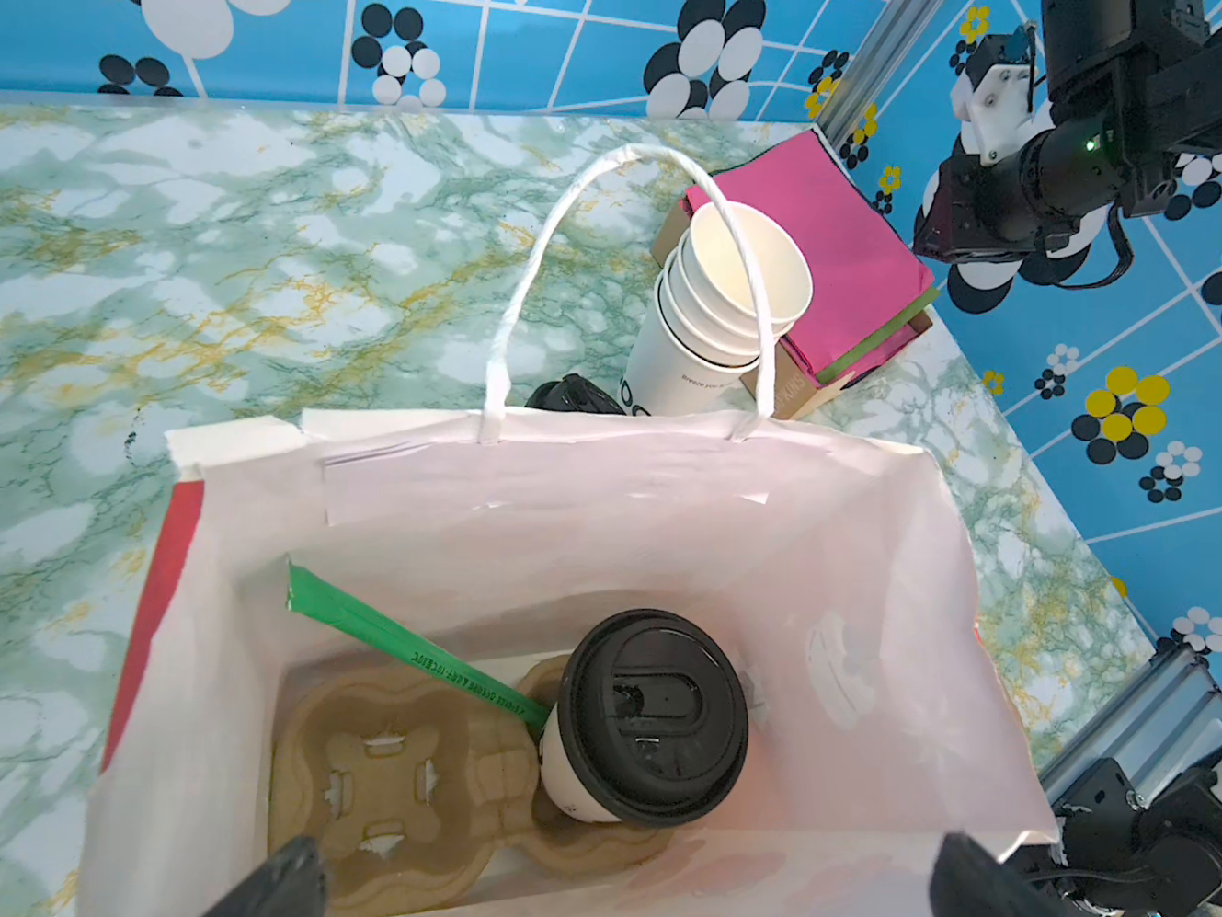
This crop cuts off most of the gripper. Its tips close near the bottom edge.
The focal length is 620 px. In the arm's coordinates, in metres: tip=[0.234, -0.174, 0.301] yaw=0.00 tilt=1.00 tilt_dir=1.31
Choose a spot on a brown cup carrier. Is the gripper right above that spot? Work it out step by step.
Brown cup carrier: pixel (391, 774)
Going straight down, the gripper lands at: (428, 866)
Error right in the picture ~ -0.021 m
Error up in the picture ~ 0.041 m
Picture right, in the arm's axes = (cos(yaw), sin(yaw)) = (cos(0.00), sin(0.00)) = (1.000, 0.000)
Picture up, in the arm's axes = (-sin(yaw), cos(yaw)) = (0.000, 1.000)
Move = error right * picture right + error up * picture up = -0.021 * (1.000, 0.000) + 0.041 * (0.000, 1.000) = (-0.021, 0.041) m
Target = tip + move = (0.234, -0.174) + (-0.021, 0.041) = (0.213, -0.133) m
Length of the move = sqrt((-0.021)**2 + 0.041**2) = 0.046 m
Lined up (within 0.02 m)? 0.046 >= 0.02, so no
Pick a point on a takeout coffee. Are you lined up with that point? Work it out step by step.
Takeout coffee: pixel (644, 715)
Going straight down, the gripper lands at: (428, 866)
Error right in the picture ~ 0.069 m
Error up in the picture ~ 0.052 m
Picture right, in the arm's axes = (cos(yaw), sin(yaw)) = (cos(0.00), sin(0.00)) = (1.000, 0.000)
Picture up, in the arm's axes = (-sin(yaw), cos(yaw)) = (0.000, 1.000)
Move = error right * picture right + error up * picture up = 0.069 * (1.000, 0.000) + 0.052 * (0.000, 1.000) = (0.069, 0.052) m
Target = tip + move = (0.234, -0.174) + (0.069, 0.052) = (0.303, -0.122) m
Length of the move = sqrt(0.069**2 + 0.052**2) = 0.086 m
Lined up (within 0.02 m)? 0.086 >= 0.02, so no
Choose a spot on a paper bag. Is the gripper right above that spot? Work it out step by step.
Paper bag: pixel (565, 517)
Going straight down, the gripper lands at: (428, 866)
Error right in the picture ~ 0.013 m
Error up in the picture ~ 0.098 m
Picture right, in the arm's axes = (cos(yaw), sin(yaw)) = (cos(0.00), sin(0.00)) = (1.000, 0.000)
Picture up, in the arm's axes = (-sin(yaw), cos(yaw)) = (0.000, 1.000)
Move = error right * picture right + error up * picture up = 0.013 * (1.000, 0.000) + 0.098 * (0.000, 1.000) = (0.013, 0.098) m
Target = tip + move = (0.234, -0.174) + (0.013, 0.098) = (0.247, -0.076) m
Length of the move = sqrt(0.013**2 + 0.098**2) = 0.099 m
Lined up (within 0.02 m)? 0.099 >= 0.02, so no
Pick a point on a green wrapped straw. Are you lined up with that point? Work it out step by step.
Green wrapped straw: pixel (409, 650)
Going straight down, the gripper lands at: (428, 866)
Error right in the picture ~ -0.027 m
Error up in the picture ~ 0.068 m
Picture right, in the arm's axes = (cos(yaw), sin(yaw)) = (cos(0.00), sin(0.00)) = (1.000, 0.000)
Picture up, in the arm's axes = (-sin(yaw), cos(yaw)) = (0.000, 1.000)
Move = error right * picture right + error up * picture up = -0.027 * (1.000, 0.000) + 0.068 * (0.000, 1.000) = (-0.027, 0.068) m
Target = tip + move = (0.234, -0.174) + (-0.027, 0.068) = (0.207, -0.106) m
Length of the move = sqrt((-0.027)**2 + 0.068**2) = 0.073 m
Lined up (within 0.02 m)? 0.073 >= 0.02, so no
